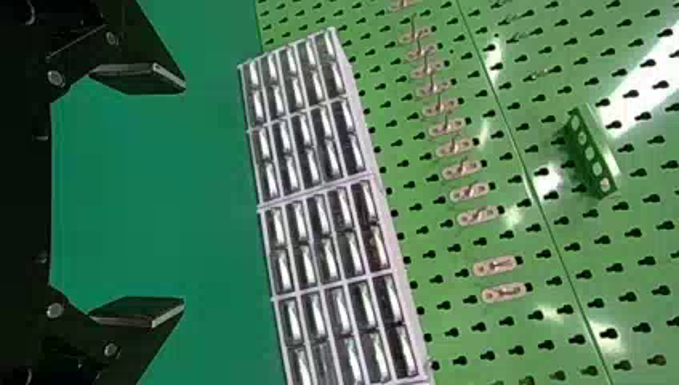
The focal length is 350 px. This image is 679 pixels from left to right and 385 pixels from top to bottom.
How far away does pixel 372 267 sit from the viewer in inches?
22.12

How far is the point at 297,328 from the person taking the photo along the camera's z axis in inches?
22.39

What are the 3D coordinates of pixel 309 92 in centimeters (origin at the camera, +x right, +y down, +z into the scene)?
(-6.1, -20.2, 67.8)

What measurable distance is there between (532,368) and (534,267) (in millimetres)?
174

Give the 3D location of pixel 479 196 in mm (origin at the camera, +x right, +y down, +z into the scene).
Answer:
(275, 2, 686)

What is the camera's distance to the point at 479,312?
638 mm

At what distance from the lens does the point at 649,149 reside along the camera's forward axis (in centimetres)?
62.3

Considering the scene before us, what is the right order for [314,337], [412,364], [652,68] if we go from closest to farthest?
[412,364]
[314,337]
[652,68]

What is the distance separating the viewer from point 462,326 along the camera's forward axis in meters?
0.641

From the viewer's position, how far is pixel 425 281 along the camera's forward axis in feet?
2.225

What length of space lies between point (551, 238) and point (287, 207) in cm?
48.9

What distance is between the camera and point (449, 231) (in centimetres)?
68.8

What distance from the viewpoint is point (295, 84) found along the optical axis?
685 mm

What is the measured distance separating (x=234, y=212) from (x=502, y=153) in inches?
20.74

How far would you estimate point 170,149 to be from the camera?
0.454 m

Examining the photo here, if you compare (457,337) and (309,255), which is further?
(457,337)

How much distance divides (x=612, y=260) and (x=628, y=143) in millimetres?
222

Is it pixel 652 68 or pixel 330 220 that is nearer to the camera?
pixel 330 220

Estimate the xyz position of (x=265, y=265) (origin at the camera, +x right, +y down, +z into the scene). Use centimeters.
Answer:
(-13.5, 12.4, 61.5)

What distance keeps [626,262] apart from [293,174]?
60.5 cm

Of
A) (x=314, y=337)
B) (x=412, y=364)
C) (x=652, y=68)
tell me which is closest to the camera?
(x=412, y=364)

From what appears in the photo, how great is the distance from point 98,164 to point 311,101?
0.408m
